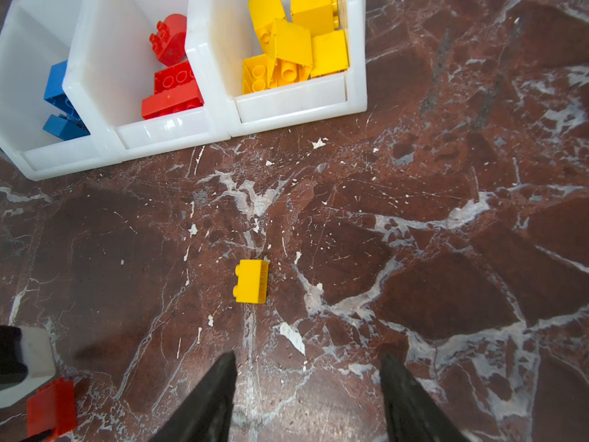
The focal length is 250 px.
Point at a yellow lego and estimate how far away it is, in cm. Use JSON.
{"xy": [251, 270], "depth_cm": 20.0}
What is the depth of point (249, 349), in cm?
20.1
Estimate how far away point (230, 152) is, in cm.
25.3
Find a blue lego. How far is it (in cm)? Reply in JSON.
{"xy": [62, 126], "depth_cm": 27.5}
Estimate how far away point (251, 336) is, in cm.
20.3
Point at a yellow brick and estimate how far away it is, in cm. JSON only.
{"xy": [322, 16], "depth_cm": 23.4}
